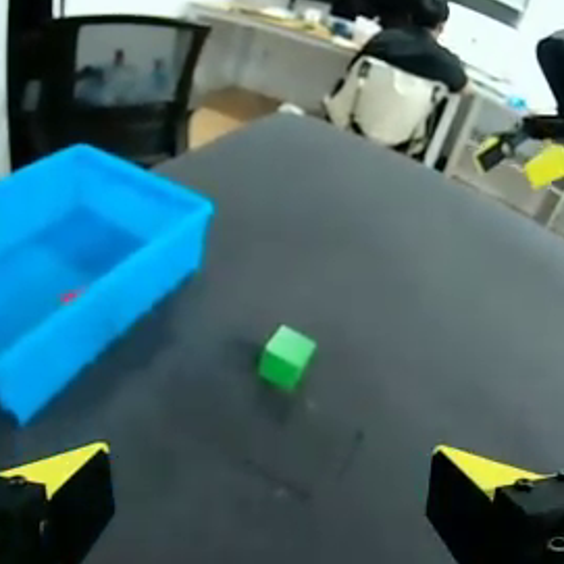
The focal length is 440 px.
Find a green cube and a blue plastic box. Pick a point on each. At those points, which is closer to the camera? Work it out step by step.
Green cube: pixel (286, 359), depth ≈ 31.2 cm
Blue plastic box: pixel (36, 269), depth ≈ 35.2 cm
Compare the depths: 31.2 < 35.2
Closer to the camera: green cube
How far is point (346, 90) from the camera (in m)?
1.915
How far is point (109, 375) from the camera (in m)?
0.296
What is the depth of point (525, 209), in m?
2.689
